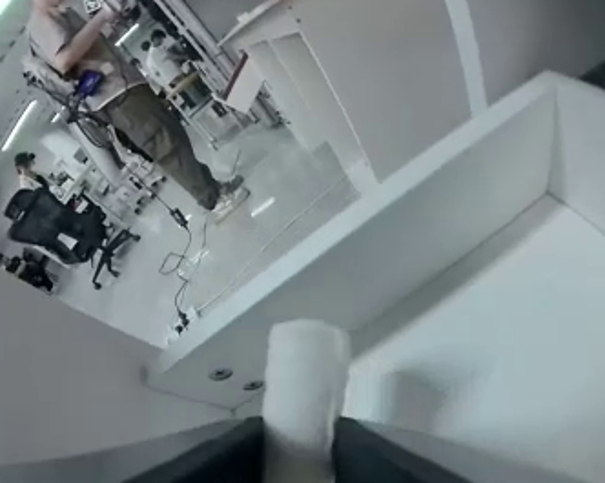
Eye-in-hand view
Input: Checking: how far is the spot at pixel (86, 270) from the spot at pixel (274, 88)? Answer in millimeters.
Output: 3343 millimeters or so.
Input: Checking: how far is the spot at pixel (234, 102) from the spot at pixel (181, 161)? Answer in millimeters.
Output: 407 millimeters or so.
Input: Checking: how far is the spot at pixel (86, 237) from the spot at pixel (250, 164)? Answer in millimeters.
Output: 1510 millimeters or so.
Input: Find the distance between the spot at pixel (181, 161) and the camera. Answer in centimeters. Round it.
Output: About 139 centimeters.
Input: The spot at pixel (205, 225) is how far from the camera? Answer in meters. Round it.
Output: The depth is 1.81 meters.
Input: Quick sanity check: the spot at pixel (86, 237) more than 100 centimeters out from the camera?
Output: yes
